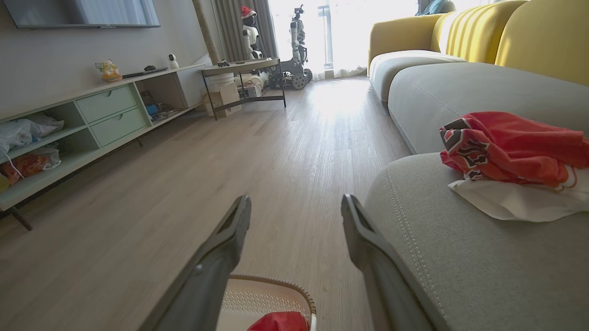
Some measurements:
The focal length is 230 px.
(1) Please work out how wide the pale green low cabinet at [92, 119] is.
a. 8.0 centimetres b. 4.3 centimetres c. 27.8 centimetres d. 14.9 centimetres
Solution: d. 14.9 centimetres
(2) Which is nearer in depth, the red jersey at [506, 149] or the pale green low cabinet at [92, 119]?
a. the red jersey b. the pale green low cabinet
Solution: a. the red jersey
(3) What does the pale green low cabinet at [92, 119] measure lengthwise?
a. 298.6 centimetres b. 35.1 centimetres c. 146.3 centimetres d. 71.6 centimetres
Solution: b. 35.1 centimetres
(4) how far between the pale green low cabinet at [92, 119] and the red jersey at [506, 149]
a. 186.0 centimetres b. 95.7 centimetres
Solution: a. 186.0 centimetres
